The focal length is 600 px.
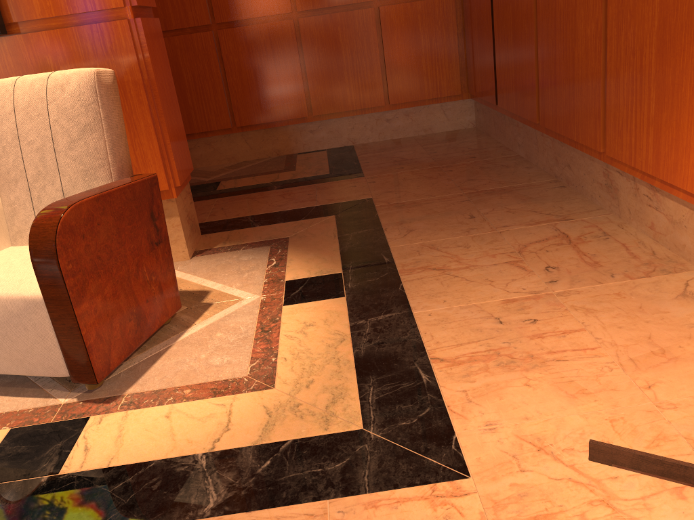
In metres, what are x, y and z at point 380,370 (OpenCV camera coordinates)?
(0.10, 0.41, 1.81)

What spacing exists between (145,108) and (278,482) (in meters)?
1.83

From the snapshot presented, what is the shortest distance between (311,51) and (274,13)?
398 mm

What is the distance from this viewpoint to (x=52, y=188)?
2.15 meters

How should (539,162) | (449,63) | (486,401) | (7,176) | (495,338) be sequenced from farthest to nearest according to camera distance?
(449,63)
(539,162)
(7,176)
(495,338)
(486,401)

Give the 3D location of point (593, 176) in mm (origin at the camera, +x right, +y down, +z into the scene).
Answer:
(1191, -288, 2902)

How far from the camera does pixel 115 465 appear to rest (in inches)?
61.6

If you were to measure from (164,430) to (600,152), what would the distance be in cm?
212

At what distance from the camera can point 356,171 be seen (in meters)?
4.15

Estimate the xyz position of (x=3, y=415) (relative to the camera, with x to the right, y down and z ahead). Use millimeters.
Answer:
(-1066, 556, 1860)

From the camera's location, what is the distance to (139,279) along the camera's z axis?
2083 mm

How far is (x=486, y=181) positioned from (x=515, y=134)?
69cm

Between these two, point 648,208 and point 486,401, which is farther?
point 648,208

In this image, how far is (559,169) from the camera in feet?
10.9

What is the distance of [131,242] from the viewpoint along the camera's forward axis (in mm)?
2046

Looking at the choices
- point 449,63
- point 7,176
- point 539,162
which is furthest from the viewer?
point 449,63

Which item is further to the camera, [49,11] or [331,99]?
[331,99]

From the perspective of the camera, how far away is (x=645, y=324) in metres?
1.85

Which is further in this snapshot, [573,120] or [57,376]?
[573,120]

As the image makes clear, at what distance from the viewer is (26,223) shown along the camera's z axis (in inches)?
87.8

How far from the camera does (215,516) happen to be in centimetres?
135

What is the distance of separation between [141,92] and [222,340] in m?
1.21

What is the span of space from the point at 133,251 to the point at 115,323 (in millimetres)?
252
